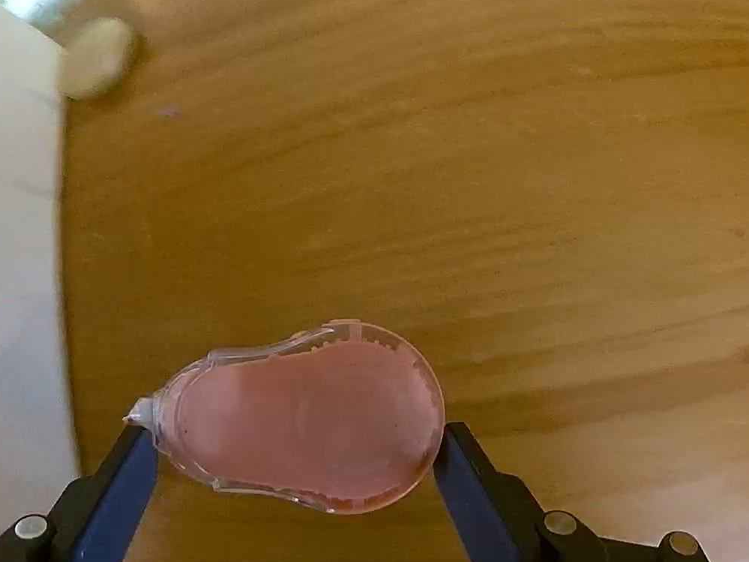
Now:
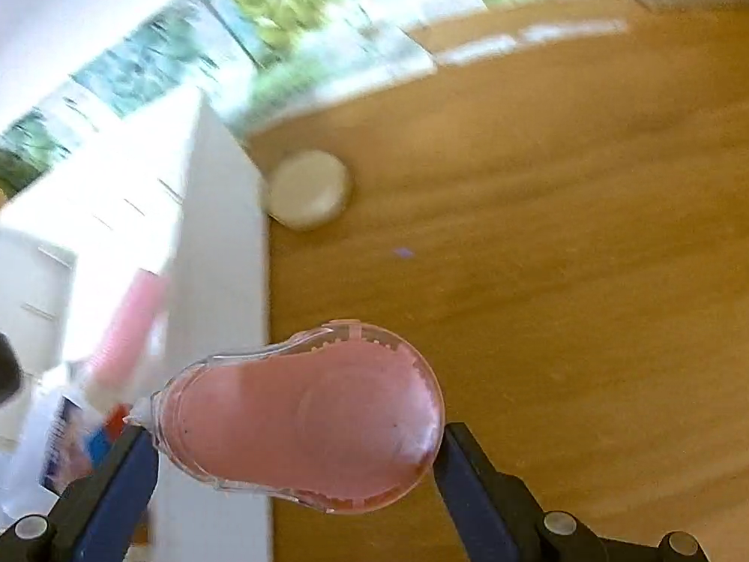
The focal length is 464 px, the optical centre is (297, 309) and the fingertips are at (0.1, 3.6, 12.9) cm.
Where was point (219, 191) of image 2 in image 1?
out of view
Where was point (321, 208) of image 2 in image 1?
[100, 76]
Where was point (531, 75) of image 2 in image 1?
out of view
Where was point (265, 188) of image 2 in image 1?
[64, 66]
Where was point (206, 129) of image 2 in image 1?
out of view
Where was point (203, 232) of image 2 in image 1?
out of view
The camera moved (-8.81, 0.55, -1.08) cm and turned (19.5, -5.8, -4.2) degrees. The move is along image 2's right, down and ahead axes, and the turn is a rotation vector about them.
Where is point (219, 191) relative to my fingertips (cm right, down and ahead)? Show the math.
Same point in image 1: out of view, so can't triangulate
Depth ≈ 22.7 cm
Right of the camera ≈ -4.0 cm
Down from the camera ≈ -6.0 cm
Offset = (right, down, depth) - fingertips = (-4.0, -6.0, 22.7) - (0.1, 3.6, 12.9) = (-4.1, -9.6, 9.8) cm
Between the fingers? no
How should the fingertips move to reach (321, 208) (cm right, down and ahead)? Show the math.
Same point in image 1: (100, 76)
Lens distortion: too large to triangulate
Depth ≈ 26.1 cm
Right of the camera = (x - centre x) * depth / focal length = (321 - 297) * 26.1 / 464 = 1.4 cm
Down from the camera = (y - centre y) * depth / focal length = (208 - 309) * 26.1 / 464 = -5.7 cm
Offset = (right, down, depth) - fingertips = (1.4, -5.7, 26.1) - (0.1, 3.6, 12.9) = (1.3, -9.3, 13.2) cm
Between the fingers? no
